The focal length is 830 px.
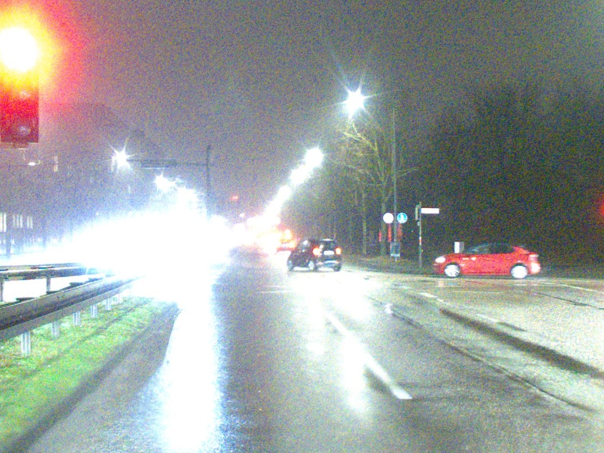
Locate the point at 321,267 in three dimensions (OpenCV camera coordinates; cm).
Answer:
(93, 189, 3939)

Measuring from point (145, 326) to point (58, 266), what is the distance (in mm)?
6073

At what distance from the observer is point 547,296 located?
21.6 metres

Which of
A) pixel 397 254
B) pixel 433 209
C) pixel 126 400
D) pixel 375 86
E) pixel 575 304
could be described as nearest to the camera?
pixel 126 400

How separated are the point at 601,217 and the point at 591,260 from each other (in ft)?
18.5

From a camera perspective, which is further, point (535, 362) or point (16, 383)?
point (535, 362)

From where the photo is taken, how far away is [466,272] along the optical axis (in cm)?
3290

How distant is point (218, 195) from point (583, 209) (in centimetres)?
2651

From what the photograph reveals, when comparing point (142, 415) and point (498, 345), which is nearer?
point (142, 415)

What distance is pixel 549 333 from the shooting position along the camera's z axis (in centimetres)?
1404

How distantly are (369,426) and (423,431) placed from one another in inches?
21.0

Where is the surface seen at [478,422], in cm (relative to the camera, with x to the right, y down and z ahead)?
(153, 162, 716)

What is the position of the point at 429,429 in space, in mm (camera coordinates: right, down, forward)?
(1070, 1622, 6943)

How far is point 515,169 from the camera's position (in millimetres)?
64390

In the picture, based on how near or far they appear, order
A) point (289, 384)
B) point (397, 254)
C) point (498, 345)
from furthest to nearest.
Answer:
1. point (397, 254)
2. point (498, 345)
3. point (289, 384)

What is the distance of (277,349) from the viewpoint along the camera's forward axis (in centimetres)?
1178

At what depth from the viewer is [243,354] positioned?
36.3 ft

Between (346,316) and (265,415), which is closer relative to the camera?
(265,415)

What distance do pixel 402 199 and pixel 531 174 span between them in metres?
16.1

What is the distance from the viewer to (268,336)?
1336 cm

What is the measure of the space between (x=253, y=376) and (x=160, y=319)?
17.6 ft

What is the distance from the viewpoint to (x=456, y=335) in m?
13.9

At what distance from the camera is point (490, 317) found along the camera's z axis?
1695cm
